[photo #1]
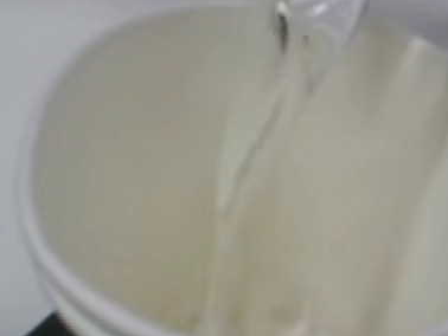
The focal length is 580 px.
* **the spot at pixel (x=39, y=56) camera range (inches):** 12.5
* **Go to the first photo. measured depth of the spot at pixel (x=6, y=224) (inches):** 9.2
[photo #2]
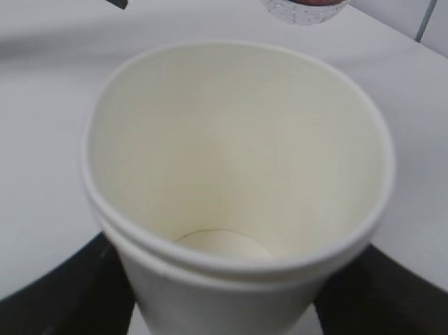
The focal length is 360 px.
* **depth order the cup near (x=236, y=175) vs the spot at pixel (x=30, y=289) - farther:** cup near (x=236, y=175)
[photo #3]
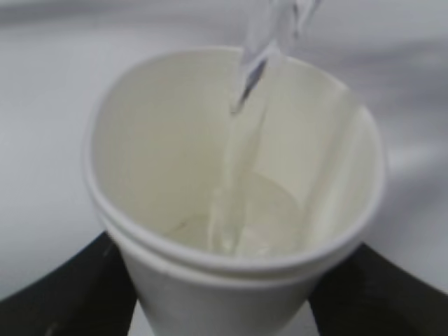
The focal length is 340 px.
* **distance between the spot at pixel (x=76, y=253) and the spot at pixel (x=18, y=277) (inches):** 1.1
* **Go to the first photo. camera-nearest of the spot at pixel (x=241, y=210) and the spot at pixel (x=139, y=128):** spot at pixel (x=139, y=128)
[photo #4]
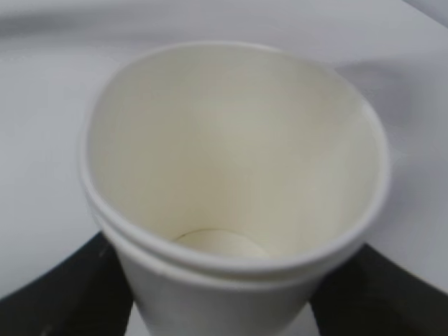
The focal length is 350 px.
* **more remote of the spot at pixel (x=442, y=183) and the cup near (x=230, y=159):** spot at pixel (x=442, y=183)
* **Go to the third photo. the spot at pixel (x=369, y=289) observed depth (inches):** 2.8
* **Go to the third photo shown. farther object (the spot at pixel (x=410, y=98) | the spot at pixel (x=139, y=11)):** spot at pixel (x=139, y=11)
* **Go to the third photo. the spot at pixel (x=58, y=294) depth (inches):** 2.7
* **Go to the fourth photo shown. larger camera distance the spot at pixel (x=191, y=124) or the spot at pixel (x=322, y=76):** spot at pixel (x=191, y=124)
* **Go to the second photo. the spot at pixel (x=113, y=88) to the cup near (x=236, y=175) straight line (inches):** 2.4
